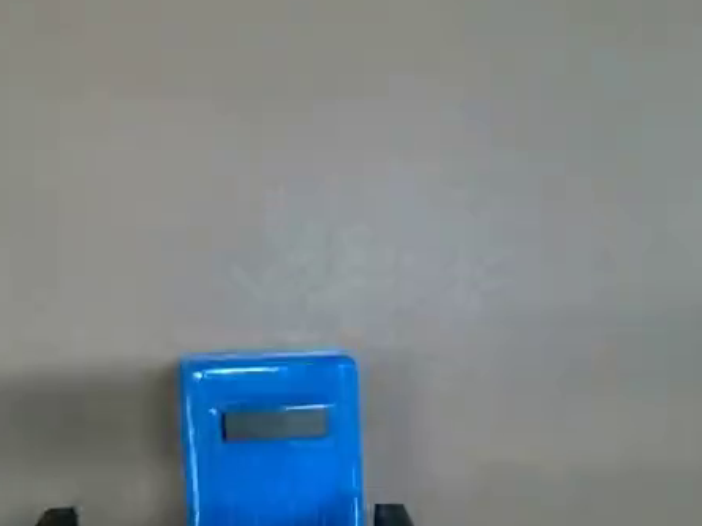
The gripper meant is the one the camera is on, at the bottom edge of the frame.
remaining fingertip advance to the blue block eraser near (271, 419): 0.02 meters
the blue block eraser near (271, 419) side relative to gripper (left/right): Right
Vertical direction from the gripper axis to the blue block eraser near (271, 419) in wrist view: Up
